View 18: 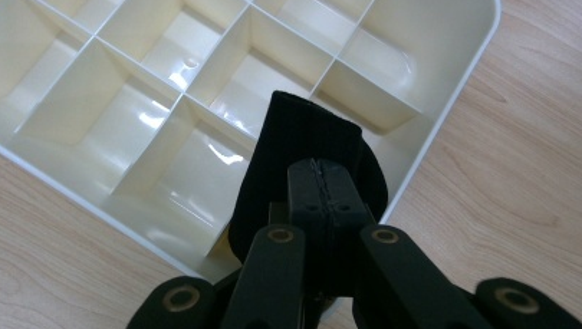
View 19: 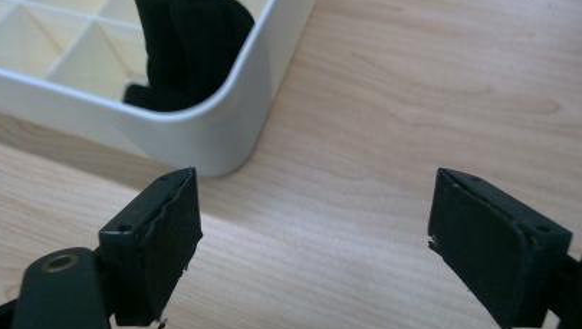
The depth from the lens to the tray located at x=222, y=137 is 0.154 metres.
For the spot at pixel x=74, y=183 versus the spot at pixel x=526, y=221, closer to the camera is the spot at pixel x=526, y=221.
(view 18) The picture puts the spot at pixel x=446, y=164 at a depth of 0.226 metres.
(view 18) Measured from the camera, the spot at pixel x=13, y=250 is 0.193 metres away.
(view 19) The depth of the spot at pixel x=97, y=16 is 0.197 metres.
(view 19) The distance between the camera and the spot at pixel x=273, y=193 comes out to 0.190 metres.
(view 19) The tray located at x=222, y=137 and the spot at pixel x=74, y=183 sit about 0.116 metres from each other.
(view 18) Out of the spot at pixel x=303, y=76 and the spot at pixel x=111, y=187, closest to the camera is the spot at pixel x=111, y=187.
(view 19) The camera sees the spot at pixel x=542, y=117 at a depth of 0.206 metres.
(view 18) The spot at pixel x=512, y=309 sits 0.052 metres from the camera.
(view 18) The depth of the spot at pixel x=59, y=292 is 0.192 metres.
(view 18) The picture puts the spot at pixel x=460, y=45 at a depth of 0.179 metres.
